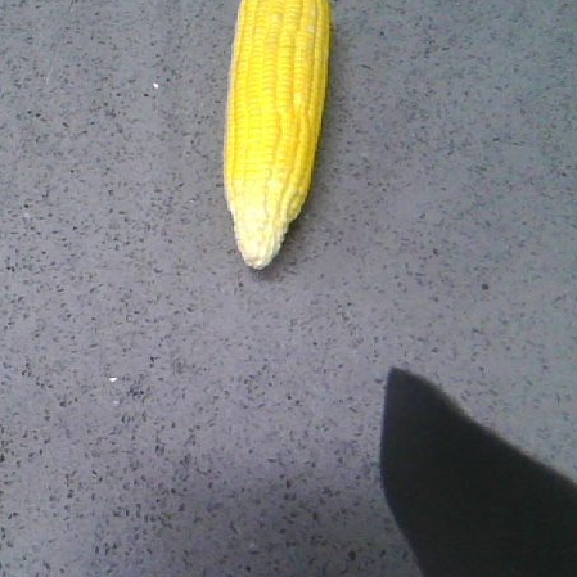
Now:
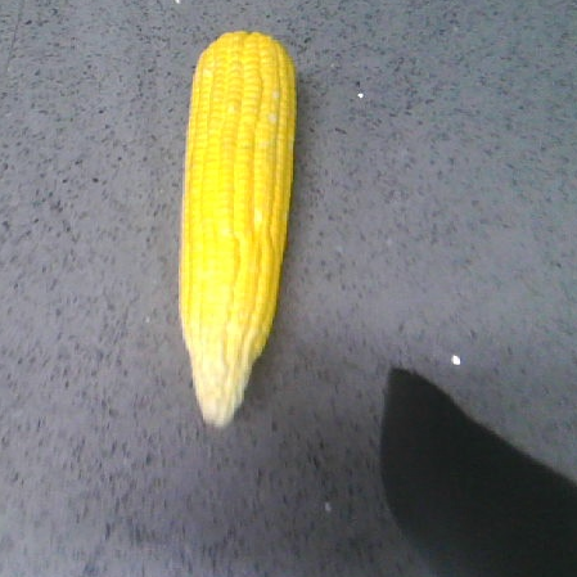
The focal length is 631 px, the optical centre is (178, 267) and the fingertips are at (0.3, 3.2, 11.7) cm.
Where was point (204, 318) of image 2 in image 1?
[248, 175]
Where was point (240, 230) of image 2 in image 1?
[282, 107]
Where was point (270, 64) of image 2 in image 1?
out of view
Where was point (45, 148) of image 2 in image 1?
[102, 69]
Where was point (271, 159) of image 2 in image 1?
[310, 59]
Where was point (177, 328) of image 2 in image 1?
[218, 209]
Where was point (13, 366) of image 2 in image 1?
[68, 231]
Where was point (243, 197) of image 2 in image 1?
[285, 82]
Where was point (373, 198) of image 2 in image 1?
[396, 118]
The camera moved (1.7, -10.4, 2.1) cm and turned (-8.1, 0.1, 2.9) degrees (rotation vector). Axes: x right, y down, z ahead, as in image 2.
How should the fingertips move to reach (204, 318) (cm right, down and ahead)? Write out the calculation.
In image 1: (248, 175)
Lens distortion: small
Corrected for the turn = (248, 175) rotated by (8.1, -0.1, -2.9) degrees = (242, 78)
Shift in y = 78 − 318 = -240 px
Pixels from centre = 78 − 267 = -189 px
Depth = (focal length × move down − pixels from centre × move ahead) / shift = (631 × (-10.4) − (-189) × 2.1) / (-240) = (-6562.4 − (-396.9)) / (-240) = -6165.5 / (-240) = 25.7 cm
Right of the camera = (x − centre x) × depth / focal length = (204 − 178) × 25.7 / 631 = 1.1 cm
Down from the camera = (y − centre y) × depth / focal length = (318 − 267) × 25.7 / 631 = 2.1 cm
Offset = (right, down, depth) − fingertips = (1.1, 2.1, 25.7) − (0.3, 3.2, 11.7) = (0.8, -1.1, 14.0) cm
Between the fingers? no
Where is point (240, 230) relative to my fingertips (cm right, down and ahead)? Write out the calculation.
In image 1: (282, 107)
Lens distortion: small
Corrected for the turn = (282, 107) rotated by (8.1, -0.1, -2.9) degrees = (275, 3)
Shift in y = 3 − 230 = -227 px
Pixels from centre = 3 − 267 = -264 px
Depth = (focal length × move down − pixels from centre × move ahead) / shift = (631 × (-10.4) − (-264) × 2.1) / (-227) = (-6562.4 − (-554.4)) / (-227) = -6008 / (-227) = 26.5 cm
Right of the camera = (x − centre x) × depth / focal length = (240 − 178) × 26.5 / 631 = 2.6 cm
Down from the camera = (y − centre y) × depth / focal length = (230 − 267) × 26.5 / 631 = -1.6 cm
Offset = (right, down, depth) − fingertips = (2.6, -1.6, 26.5) − (0.3, 3.2, 11.7) = (2.3, -4.8, 14.8) cm
Between the fingers? no
